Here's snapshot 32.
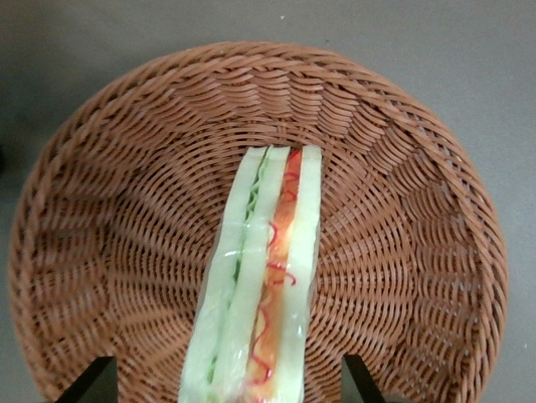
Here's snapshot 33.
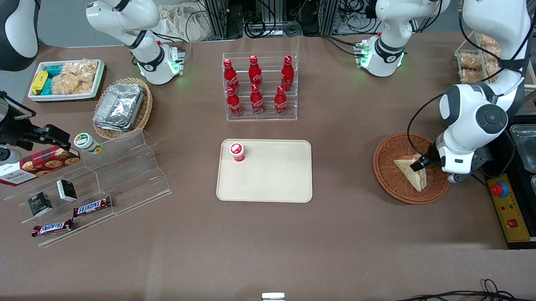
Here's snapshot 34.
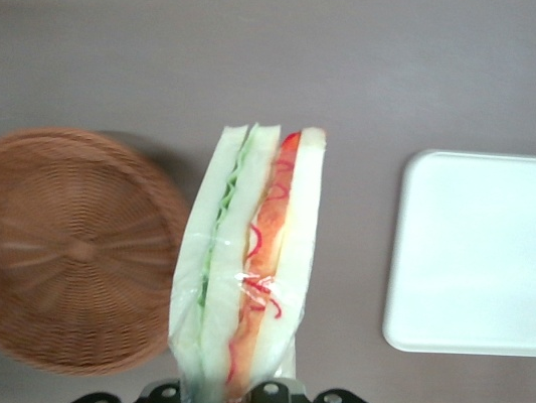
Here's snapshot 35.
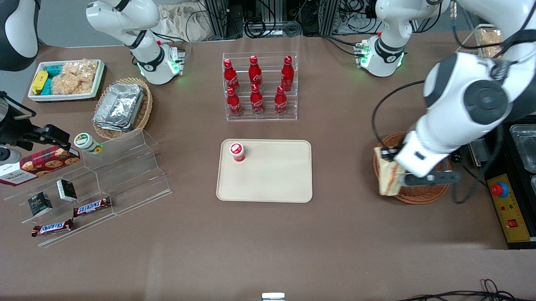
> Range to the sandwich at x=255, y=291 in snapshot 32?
around 178 mm
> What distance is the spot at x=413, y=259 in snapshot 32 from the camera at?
around 257 mm
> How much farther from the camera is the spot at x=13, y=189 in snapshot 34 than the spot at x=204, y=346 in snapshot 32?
290 mm
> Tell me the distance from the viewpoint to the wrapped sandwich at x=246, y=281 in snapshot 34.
around 138 mm
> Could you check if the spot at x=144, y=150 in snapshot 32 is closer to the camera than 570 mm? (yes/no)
yes
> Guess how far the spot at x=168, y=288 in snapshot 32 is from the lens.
around 268 mm
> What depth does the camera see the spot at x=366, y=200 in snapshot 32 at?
around 255 mm
